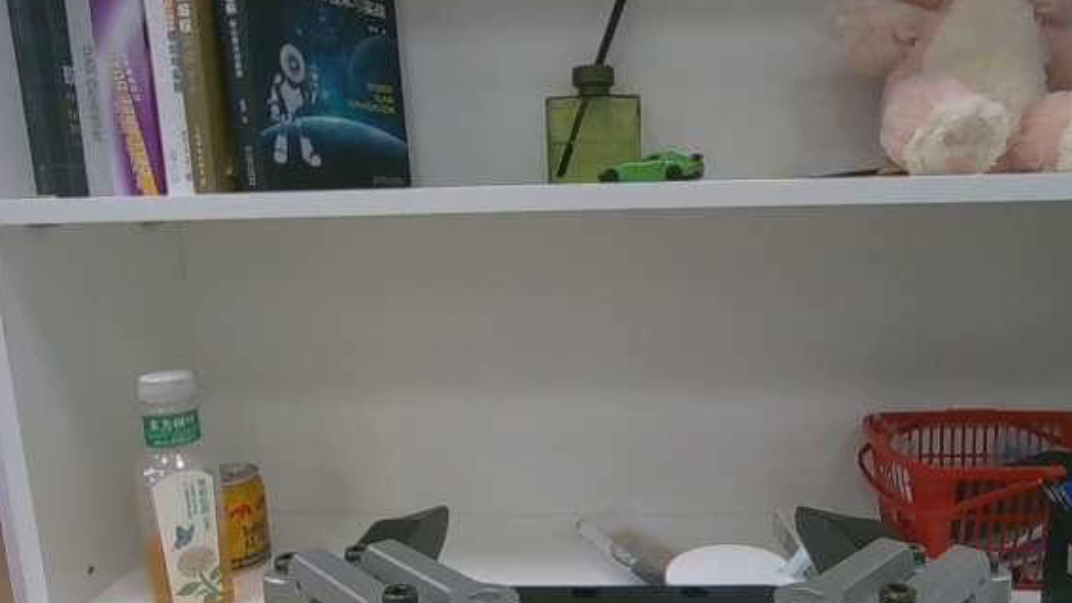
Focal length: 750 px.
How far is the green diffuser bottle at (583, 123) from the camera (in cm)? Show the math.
True size: about 8.8 cm
Edge pixels: (547, 123), (639, 123)
Size in pixels = 639 - 547 = 92 px
Distance from the camera = focal length * true size / size in pixels = 750 * 8.8 / 92 = 71.7 cm
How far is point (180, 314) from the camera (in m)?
0.790
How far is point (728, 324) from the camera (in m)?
0.768
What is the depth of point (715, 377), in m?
0.779
